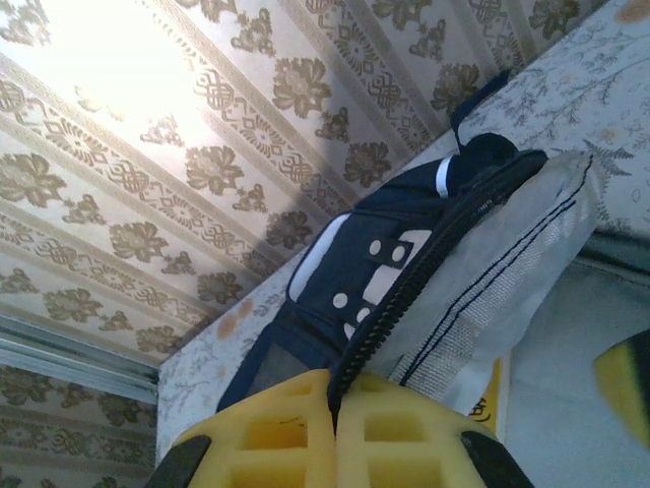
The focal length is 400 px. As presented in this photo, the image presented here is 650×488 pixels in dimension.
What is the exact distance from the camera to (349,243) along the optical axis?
401 mm

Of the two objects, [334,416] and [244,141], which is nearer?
[334,416]

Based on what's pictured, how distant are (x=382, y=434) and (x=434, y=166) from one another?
0.329 metres

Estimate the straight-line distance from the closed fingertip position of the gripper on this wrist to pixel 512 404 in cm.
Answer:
24.5

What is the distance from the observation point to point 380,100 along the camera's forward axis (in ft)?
1.549

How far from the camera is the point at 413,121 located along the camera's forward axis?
501mm

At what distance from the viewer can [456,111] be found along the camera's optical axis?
1.639ft

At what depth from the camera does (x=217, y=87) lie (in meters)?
0.418

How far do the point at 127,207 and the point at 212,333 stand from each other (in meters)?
0.217

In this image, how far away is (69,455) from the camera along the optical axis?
1.661 ft

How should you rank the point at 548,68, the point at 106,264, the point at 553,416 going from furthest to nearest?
the point at 106,264, the point at 548,68, the point at 553,416

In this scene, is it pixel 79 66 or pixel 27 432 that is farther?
pixel 27 432

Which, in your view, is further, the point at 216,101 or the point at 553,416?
the point at 216,101

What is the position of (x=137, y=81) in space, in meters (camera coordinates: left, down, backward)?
(0.192, -0.163, -0.394)

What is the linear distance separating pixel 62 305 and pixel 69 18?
36.5 cm

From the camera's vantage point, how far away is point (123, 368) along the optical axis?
24.26 inches

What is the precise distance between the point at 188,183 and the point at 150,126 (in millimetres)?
78

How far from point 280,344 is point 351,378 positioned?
327mm

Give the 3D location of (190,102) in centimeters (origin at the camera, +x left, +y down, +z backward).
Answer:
(14.7, -15.2, -41.9)

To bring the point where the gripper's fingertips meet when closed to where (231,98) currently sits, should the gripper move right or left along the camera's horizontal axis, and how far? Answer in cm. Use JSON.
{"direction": "left", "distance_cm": 10.7}

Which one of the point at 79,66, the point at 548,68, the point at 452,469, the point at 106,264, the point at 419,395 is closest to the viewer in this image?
the point at 452,469

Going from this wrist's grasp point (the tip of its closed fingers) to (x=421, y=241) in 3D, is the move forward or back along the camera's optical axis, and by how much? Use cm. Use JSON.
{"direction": "forward", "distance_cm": 26.0}

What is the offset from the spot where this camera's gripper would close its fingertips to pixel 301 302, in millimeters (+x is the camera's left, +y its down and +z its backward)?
(30, 25, -312)

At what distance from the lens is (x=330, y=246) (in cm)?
41.9

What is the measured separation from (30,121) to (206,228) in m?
0.215

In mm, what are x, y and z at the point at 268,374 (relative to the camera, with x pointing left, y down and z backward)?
(59, 127, -387)

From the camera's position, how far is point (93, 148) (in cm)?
42.2
